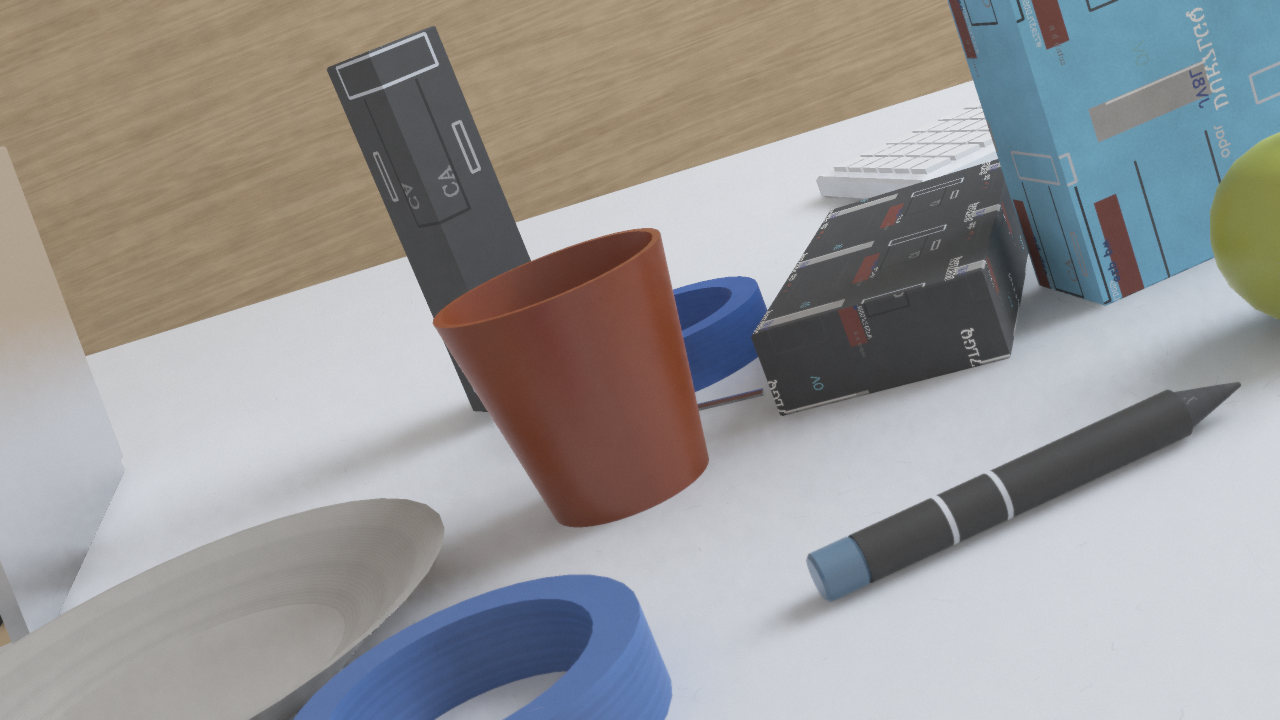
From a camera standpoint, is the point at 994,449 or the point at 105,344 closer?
the point at 994,449

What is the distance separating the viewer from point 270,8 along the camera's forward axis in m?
3.272

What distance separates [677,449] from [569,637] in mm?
123

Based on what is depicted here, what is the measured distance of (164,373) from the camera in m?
1.265

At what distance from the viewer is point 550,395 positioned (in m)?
0.525

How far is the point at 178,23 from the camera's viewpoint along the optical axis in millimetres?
3256

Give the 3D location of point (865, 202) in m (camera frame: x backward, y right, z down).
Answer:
(-0.717, 0.105, -0.073)

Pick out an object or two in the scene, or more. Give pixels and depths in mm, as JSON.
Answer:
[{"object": "box", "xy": [430, 169], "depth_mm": 703}, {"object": "marker", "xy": [1010, 489], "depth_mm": 422}]

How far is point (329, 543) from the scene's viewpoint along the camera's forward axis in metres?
0.594

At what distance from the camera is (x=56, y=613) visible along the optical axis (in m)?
0.691

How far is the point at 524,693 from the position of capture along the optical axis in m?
0.440

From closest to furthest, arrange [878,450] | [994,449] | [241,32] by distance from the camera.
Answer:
[994,449], [878,450], [241,32]

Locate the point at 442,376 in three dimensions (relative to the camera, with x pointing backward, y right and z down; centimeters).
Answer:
(-86.8, -11.1, 0.9)

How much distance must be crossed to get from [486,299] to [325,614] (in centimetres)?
13.0

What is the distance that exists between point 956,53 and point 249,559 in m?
3.088

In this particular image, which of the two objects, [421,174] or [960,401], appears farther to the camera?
[421,174]

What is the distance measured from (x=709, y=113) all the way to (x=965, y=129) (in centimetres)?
258.3

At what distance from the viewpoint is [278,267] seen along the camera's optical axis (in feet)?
11.131
